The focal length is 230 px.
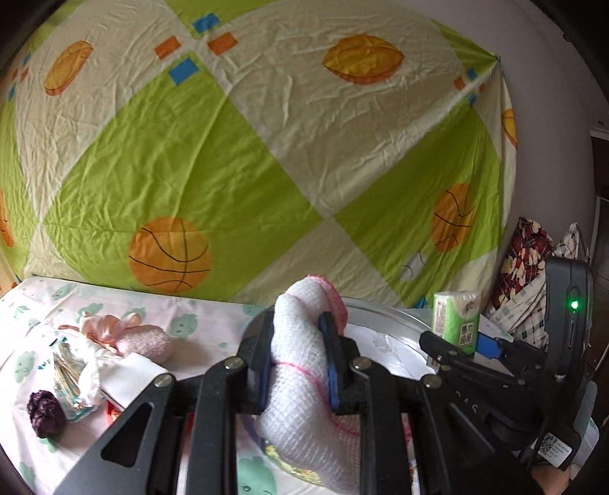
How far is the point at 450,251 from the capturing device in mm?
453

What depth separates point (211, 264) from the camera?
14.23 inches

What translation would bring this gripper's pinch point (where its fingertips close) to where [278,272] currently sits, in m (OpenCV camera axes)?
(-0.034, -0.014, 0.276)

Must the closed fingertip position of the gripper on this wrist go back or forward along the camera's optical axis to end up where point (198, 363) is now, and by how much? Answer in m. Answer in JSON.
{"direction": "forward", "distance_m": 0.126}

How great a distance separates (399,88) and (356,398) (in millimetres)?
443

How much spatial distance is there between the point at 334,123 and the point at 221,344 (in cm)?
36.4

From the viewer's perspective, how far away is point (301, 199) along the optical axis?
343mm

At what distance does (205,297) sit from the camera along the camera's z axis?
15.77 inches

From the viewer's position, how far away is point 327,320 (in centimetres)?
10.9

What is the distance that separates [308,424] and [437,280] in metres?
0.526

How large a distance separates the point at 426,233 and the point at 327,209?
23.2 centimetres

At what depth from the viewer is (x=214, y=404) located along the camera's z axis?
0.056 m

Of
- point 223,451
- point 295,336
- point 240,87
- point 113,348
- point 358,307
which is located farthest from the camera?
point 358,307

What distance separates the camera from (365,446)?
46mm

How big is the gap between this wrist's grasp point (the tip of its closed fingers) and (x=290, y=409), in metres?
0.066

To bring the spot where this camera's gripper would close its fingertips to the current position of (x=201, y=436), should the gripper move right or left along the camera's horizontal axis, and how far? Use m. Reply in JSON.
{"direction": "left", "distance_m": 0.025}

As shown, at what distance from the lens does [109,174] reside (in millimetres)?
253

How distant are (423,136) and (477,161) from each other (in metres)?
0.192

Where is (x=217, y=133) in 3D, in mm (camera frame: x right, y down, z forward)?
(-111, -176, 275)

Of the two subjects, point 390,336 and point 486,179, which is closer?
point 390,336

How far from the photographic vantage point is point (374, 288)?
45.6 centimetres

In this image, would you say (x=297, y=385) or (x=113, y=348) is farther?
(x=113, y=348)

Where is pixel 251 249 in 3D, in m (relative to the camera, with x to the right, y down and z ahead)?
(-0.074, -0.018, 0.365)

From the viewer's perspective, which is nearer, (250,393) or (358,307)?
(250,393)

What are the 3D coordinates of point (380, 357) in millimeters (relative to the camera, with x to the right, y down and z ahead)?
(124, 146, 312)

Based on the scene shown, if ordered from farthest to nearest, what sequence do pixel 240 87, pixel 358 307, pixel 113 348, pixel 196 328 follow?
pixel 358 307
pixel 196 328
pixel 240 87
pixel 113 348

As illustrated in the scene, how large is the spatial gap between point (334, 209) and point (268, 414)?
333mm
